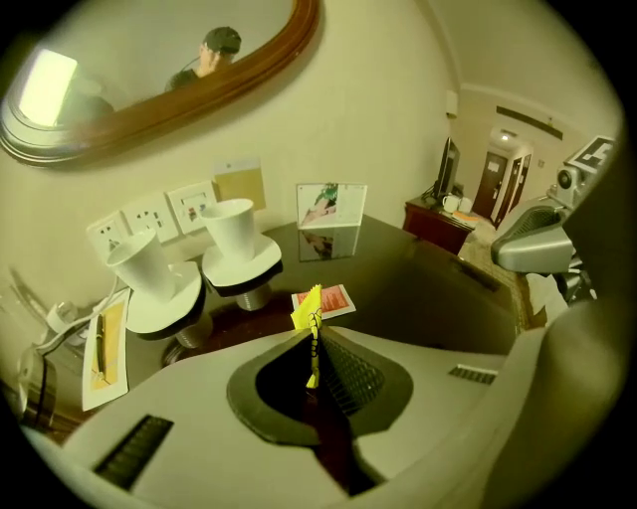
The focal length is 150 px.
Operator: Which is more close to camera, the surface at (354, 203) or the yellow wrapper at (307, 307)?
[A] the surface at (354, 203)
[B] the yellow wrapper at (307, 307)
Robot: [B] the yellow wrapper at (307, 307)
Operator: Looking at this photo, is the surface at (440, 241) or the surface at (325, 259) farther from where the picture was taken?
[A] the surface at (325, 259)
[B] the surface at (440, 241)
Robot: [B] the surface at (440, 241)
Operator: how far apart the surface at (450, 201) and the yellow wrapper at (307, 307)
[A] 2.917 m
[B] 1.133 m
[C] 1.818 m
[D] 4.681 m
Robot: [B] 1.133 m
